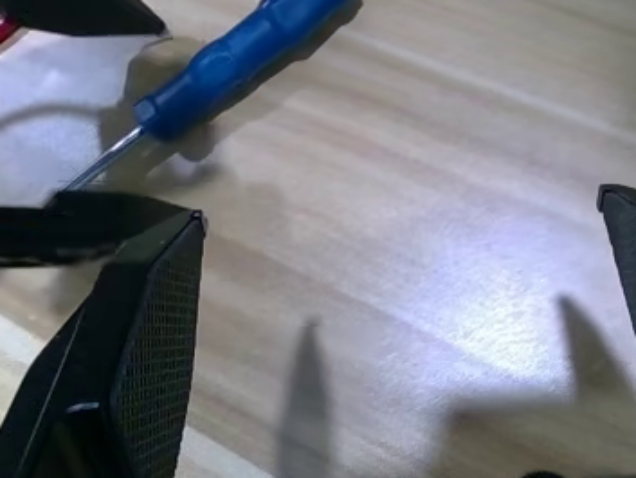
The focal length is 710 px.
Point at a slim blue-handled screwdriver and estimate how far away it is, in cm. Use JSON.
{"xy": [227, 55], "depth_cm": 24.2}
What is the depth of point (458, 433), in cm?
21.6
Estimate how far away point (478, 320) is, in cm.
22.3
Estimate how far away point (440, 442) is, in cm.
21.6
